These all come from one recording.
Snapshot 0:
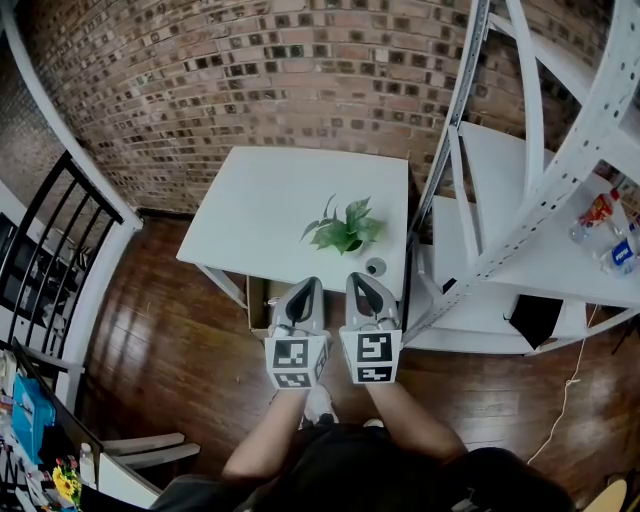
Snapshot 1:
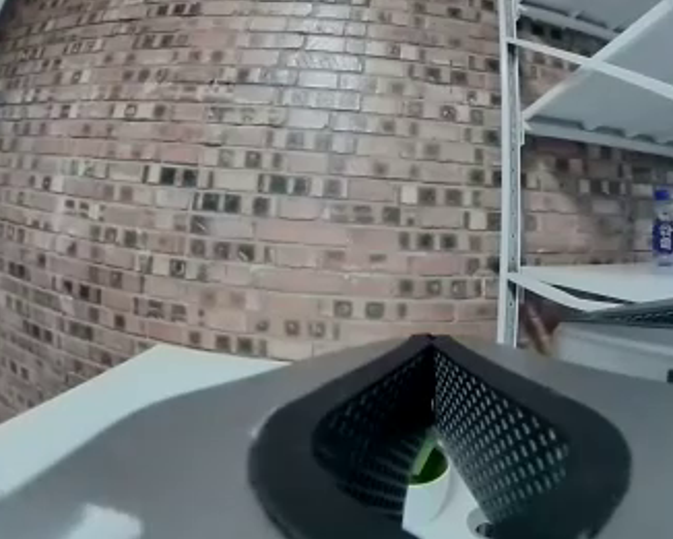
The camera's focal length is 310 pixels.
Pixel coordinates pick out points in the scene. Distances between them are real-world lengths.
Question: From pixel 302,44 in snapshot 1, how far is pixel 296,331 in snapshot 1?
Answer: 0.794m

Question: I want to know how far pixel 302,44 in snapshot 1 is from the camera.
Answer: 0.767m

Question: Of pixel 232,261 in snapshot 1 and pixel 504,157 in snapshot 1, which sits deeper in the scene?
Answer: pixel 232,261 in snapshot 1

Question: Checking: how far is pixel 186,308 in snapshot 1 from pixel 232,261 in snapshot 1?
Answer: 0.189m

